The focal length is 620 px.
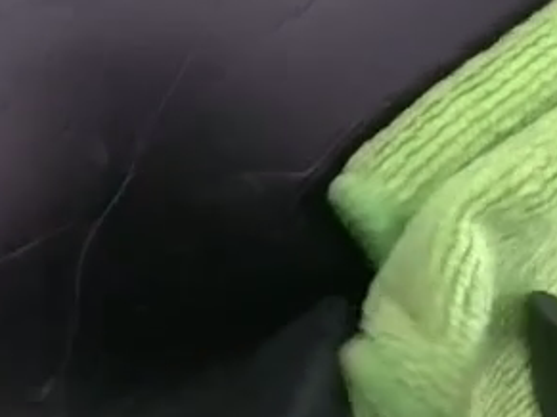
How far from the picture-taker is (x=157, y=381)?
10.3cm

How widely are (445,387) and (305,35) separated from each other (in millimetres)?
65

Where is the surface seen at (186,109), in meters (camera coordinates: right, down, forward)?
(-0.013, -0.015, 0.099)

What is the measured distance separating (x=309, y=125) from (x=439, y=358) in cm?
4.7

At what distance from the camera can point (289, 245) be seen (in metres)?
0.10

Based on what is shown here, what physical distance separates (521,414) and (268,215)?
6.2 centimetres

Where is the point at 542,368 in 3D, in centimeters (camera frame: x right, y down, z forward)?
(4.1, 2.5, 9.0)

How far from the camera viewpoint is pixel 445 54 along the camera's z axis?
0.352ft

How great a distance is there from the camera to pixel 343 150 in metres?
0.10

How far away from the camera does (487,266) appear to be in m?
0.11

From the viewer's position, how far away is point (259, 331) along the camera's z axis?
0.348 feet

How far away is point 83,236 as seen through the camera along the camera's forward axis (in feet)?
0.32

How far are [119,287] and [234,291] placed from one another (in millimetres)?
18

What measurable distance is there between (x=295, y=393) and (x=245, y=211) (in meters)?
0.04

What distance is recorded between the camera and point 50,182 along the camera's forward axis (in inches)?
3.78

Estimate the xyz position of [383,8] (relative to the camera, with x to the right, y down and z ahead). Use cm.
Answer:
(1.8, -3.4, 10.4)

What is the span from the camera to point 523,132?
0.368 ft

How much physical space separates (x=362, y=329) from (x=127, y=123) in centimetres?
5.3
